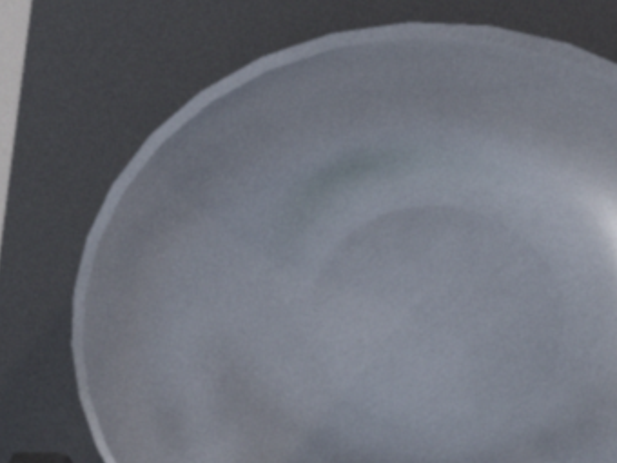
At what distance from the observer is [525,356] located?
25.8cm

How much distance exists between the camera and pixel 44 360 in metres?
0.30

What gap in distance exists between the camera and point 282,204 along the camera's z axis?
0.25 metres

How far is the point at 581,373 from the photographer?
25.5 centimetres

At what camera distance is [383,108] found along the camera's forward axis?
0.23 meters

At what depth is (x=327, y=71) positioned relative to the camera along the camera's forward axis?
21.0 centimetres

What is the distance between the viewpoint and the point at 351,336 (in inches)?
10.50
